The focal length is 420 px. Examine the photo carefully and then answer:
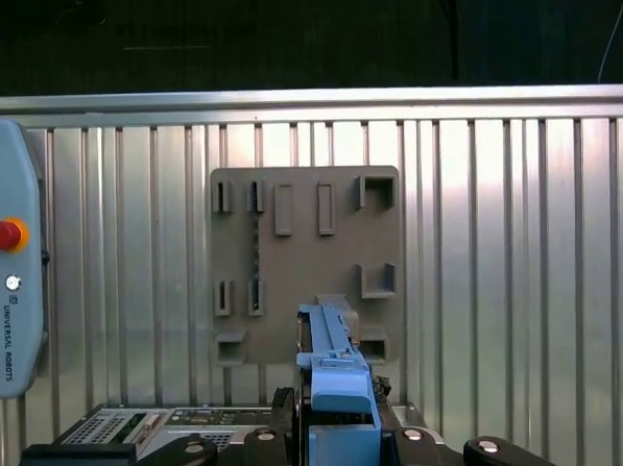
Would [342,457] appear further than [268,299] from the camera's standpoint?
No

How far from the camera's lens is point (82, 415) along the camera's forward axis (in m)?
0.459

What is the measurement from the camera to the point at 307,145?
46.2 centimetres

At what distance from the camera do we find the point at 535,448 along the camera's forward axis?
0.468 meters

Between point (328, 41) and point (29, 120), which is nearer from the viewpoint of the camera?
point (29, 120)

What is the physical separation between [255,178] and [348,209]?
10.5 cm

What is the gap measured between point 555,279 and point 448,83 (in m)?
0.971

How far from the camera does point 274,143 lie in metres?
0.461

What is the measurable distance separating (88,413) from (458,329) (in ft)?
1.411

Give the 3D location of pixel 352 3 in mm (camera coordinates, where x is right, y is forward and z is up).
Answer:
(126, 1273, 708)

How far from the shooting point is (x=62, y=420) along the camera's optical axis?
0.459 metres

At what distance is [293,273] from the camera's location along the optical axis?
45.4 cm

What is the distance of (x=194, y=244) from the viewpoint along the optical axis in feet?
1.509

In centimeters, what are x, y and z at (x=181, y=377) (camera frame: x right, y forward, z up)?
(-14.7, 46.1, -16.4)

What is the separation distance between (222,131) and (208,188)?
6.6 centimetres

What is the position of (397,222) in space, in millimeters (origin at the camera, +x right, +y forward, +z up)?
(94, 458, 11)

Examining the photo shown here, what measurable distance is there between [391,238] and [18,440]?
484mm

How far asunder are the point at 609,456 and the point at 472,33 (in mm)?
1210

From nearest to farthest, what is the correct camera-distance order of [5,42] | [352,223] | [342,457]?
[342,457], [352,223], [5,42]

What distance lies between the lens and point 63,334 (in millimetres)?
461

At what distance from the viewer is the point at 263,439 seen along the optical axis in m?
0.107

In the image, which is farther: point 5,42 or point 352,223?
point 5,42

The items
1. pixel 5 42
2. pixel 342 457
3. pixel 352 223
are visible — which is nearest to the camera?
pixel 342 457
